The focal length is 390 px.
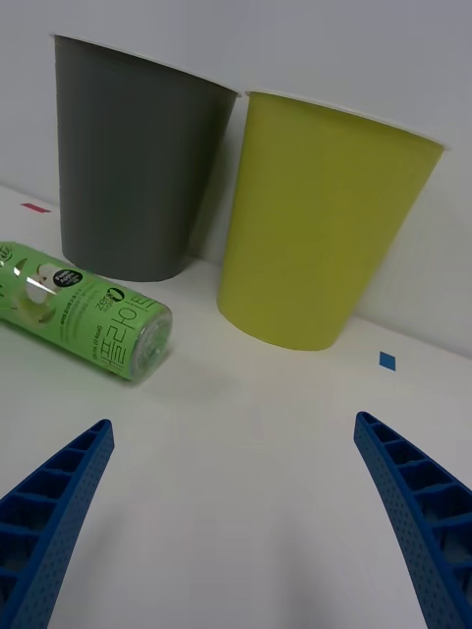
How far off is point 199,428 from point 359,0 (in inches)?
18.74

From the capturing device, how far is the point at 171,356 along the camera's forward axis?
351 millimetres

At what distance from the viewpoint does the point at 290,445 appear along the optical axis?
290mm

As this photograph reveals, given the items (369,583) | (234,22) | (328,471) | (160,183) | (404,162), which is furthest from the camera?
(234,22)

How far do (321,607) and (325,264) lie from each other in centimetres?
26.8

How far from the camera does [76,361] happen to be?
309 millimetres

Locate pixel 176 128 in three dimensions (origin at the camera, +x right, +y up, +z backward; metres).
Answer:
(-0.058, 0.187, -0.382)

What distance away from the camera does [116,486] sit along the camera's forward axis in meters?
0.221

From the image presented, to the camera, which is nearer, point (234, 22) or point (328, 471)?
point (328, 471)

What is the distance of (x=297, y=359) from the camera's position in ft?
1.331

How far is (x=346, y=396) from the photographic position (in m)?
0.367

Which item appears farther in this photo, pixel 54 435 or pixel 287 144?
pixel 287 144

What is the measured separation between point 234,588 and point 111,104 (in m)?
0.395

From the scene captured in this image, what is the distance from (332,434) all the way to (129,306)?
0.191 metres

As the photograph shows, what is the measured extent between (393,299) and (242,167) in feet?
0.943

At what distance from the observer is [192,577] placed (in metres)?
0.189

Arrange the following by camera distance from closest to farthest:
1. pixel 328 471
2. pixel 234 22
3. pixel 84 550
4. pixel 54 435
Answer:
pixel 84 550
pixel 54 435
pixel 328 471
pixel 234 22

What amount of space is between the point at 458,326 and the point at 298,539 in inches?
16.41

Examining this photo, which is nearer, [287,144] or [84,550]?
[84,550]

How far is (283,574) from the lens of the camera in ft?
0.663

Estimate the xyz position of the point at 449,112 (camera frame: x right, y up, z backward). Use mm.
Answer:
(242, 228, -429)

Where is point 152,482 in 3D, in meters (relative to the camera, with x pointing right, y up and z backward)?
(-0.049, -0.100, -0.231)

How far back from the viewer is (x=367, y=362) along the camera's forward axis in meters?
0.440
